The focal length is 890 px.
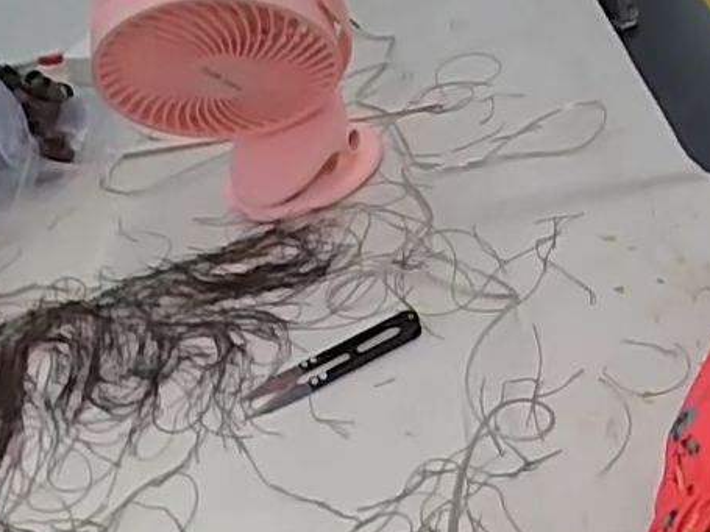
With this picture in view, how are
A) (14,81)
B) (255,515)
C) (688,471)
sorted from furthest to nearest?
(14,81)
(255,515)
(688,471)

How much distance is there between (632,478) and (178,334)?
10.59 inches

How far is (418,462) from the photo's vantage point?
1.387 ft

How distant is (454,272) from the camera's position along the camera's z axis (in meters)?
0.518

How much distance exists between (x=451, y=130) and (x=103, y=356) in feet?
0.905

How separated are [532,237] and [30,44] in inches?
29.14

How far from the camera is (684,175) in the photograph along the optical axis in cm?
53.7

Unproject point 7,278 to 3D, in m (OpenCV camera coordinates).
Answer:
(-0.219, 0.008, 0.597)

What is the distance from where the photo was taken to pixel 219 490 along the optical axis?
0.437m

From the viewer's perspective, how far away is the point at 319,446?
1.458 ft

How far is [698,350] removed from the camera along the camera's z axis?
1.428 ft

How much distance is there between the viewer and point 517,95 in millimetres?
646

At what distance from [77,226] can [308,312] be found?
20.2 centimetres

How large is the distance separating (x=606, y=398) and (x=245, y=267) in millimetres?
231

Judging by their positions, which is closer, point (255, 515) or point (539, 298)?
point (255, 515)

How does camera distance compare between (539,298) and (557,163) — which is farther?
(557,163)

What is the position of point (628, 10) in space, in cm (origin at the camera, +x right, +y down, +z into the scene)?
(63.8, -59.8, 202.1)

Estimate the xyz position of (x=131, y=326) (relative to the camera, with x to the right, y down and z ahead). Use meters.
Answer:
(-0.127, 0.035, 0.531)

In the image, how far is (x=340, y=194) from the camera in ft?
1.933

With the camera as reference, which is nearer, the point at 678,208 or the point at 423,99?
the point at 678,208

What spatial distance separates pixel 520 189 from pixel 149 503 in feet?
0.929

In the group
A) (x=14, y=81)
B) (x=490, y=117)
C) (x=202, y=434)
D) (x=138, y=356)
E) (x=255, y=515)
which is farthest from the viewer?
(x=14, y=81)

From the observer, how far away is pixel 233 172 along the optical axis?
58.4 centimetres
